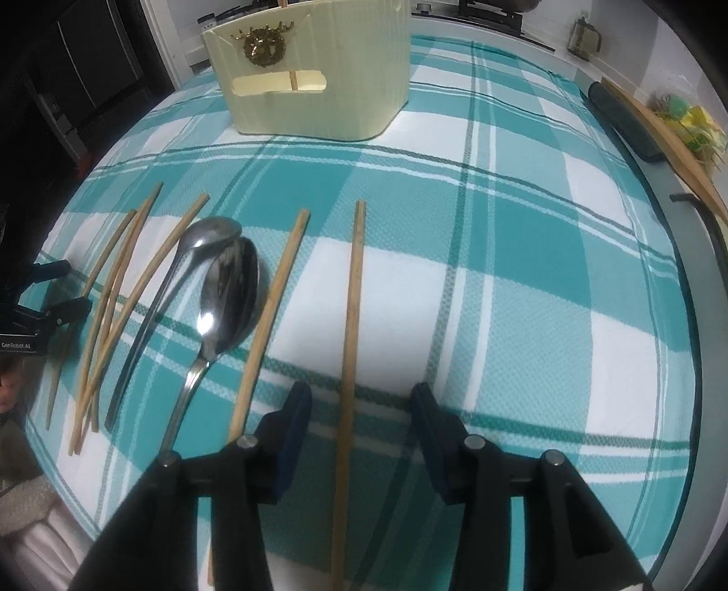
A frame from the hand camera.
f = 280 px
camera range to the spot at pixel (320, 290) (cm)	14.7
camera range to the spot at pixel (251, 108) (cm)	18.6
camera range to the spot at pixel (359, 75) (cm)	14.1
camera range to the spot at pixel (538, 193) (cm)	16.7
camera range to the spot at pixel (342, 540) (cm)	9.8
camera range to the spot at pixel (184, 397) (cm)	12.6
